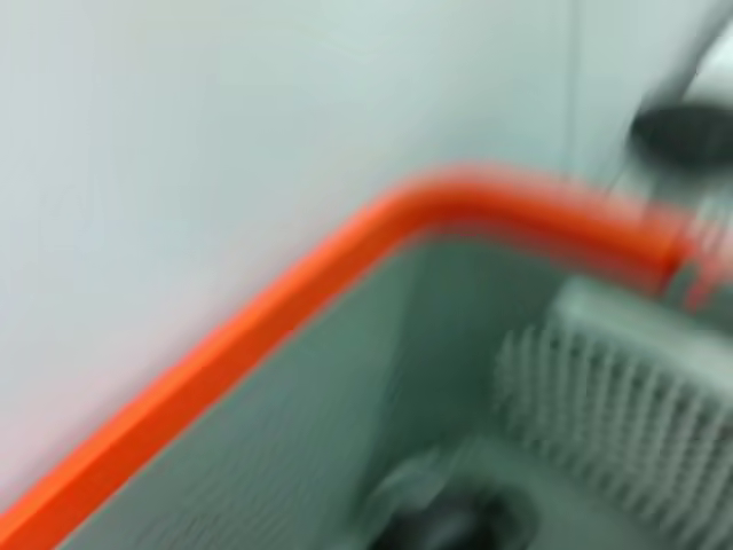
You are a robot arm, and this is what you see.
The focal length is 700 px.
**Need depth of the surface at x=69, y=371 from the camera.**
Close to 24.6 cm.

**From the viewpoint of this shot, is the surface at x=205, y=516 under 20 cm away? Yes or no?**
No.

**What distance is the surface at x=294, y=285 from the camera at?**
It's 28.9 cm away.

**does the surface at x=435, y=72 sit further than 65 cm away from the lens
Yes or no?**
No.

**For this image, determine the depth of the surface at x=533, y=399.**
About 36.1 cm.

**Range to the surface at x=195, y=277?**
The depth is 27.1 cm.

